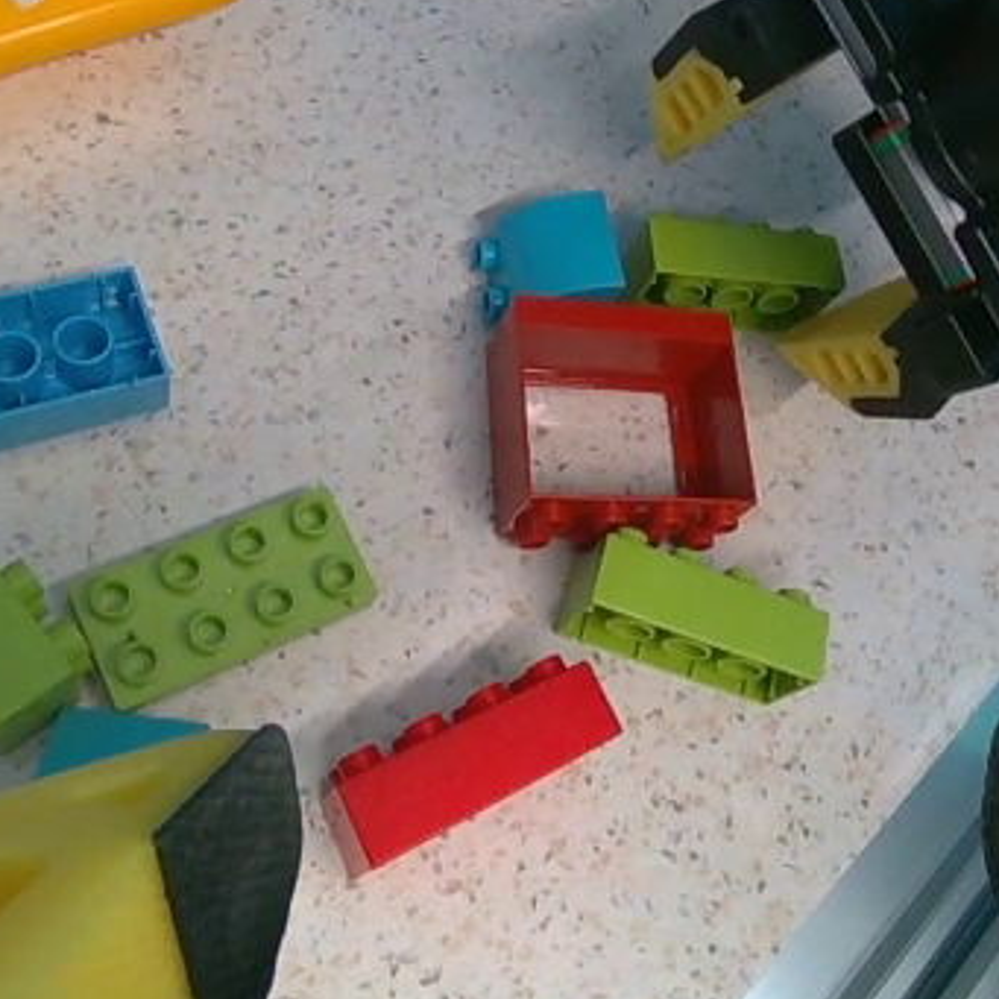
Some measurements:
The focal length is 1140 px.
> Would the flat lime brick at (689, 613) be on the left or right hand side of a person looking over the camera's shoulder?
right
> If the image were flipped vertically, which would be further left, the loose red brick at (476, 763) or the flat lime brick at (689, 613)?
the loose red brick
